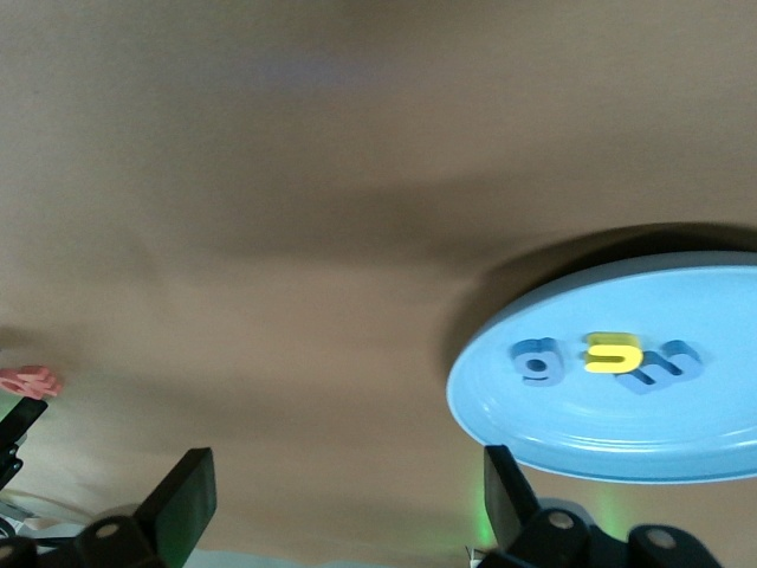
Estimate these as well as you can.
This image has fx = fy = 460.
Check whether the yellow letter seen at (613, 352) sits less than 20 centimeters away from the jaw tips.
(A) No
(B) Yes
B
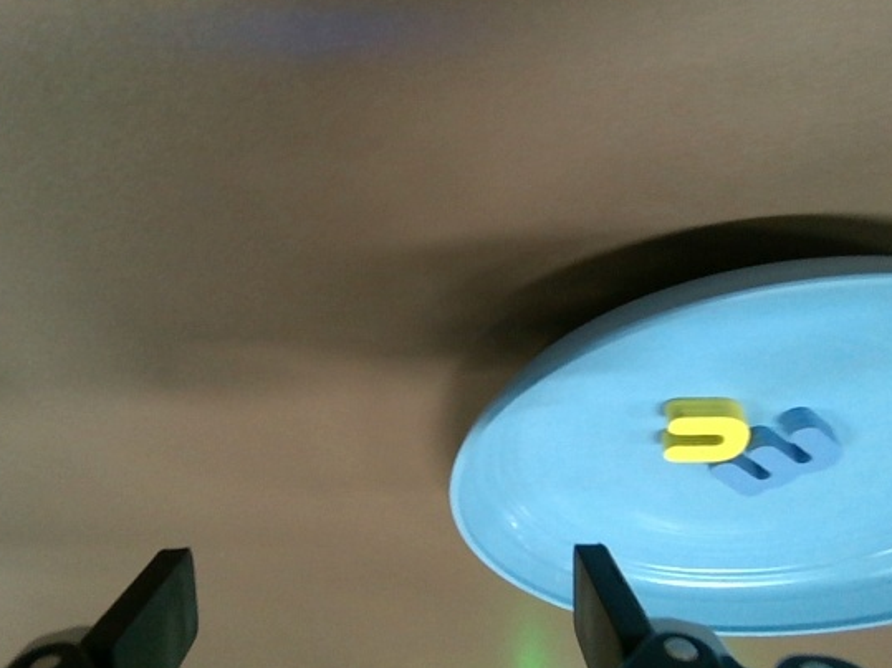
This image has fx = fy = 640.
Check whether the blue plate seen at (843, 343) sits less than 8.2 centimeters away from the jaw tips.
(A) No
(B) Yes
A
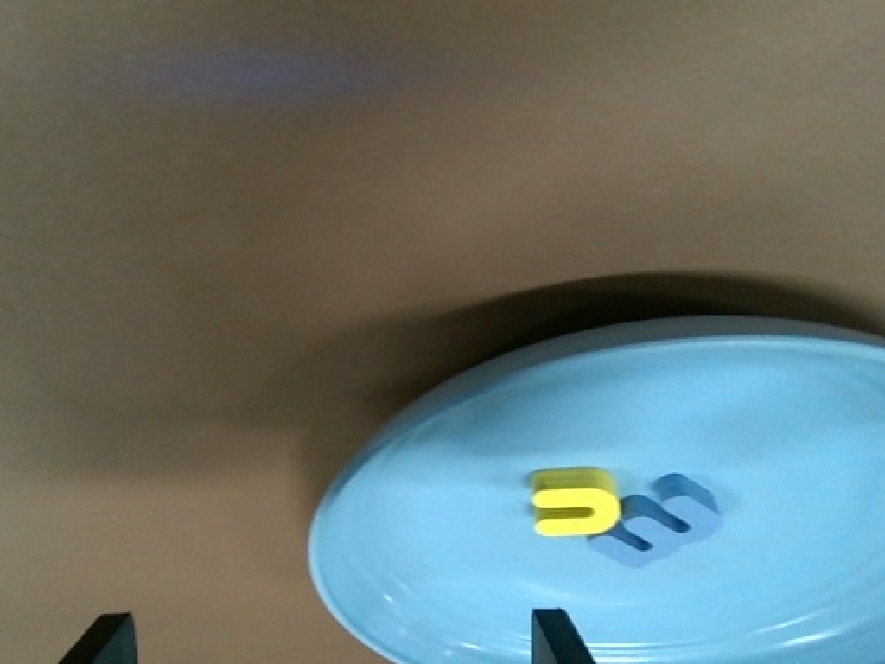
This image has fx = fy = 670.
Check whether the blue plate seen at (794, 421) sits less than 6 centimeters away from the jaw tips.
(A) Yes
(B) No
B
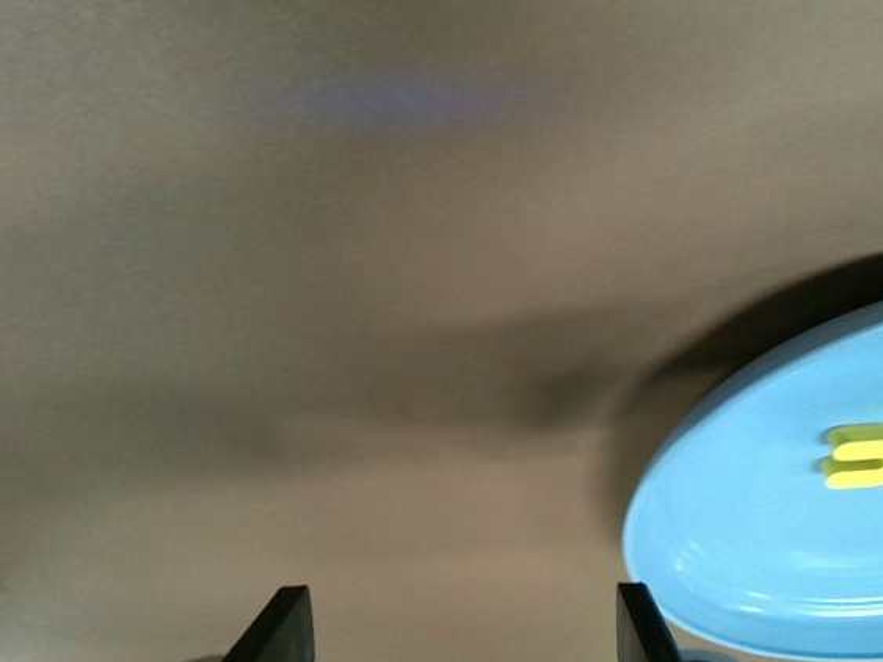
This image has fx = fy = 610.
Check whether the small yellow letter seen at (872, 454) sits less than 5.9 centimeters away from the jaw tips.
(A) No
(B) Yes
A
